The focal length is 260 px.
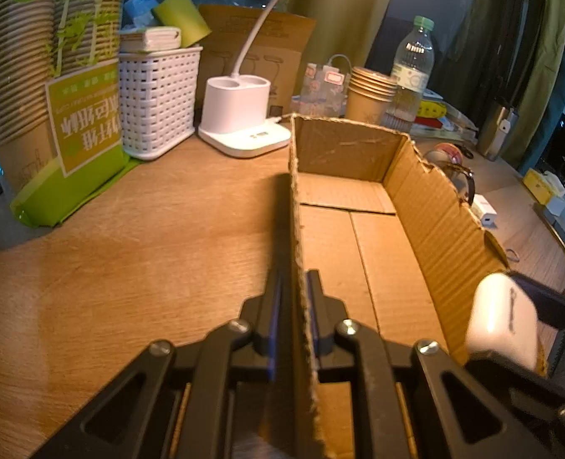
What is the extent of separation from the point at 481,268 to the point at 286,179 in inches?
7.68

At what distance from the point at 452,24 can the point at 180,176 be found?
157.6 cm

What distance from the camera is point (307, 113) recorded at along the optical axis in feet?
1.075

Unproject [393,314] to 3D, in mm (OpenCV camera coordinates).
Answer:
(76, 60, 160)

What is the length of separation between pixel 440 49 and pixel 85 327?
1.669 meters

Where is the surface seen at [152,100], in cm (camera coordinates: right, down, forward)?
(-12.5, -12.0, 19.9)

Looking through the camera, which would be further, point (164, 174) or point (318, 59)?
point (318, 59)

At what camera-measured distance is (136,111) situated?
202 mm

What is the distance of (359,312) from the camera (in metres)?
0.159

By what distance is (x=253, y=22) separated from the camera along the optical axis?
0.243 meters

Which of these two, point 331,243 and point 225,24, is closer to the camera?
point 331,243

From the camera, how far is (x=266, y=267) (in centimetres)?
17.8

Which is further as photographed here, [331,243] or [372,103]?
[372,103]

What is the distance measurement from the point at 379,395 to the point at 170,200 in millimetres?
208

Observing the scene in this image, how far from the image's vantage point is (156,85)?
191mm

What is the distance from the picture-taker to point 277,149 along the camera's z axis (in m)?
0.300

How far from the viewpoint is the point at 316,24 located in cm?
36.0

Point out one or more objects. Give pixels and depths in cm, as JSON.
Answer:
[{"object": "cardboard box", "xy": [360, 262], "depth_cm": 19.0}, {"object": "tabletop", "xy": [126, 262], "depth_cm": 15.5}]
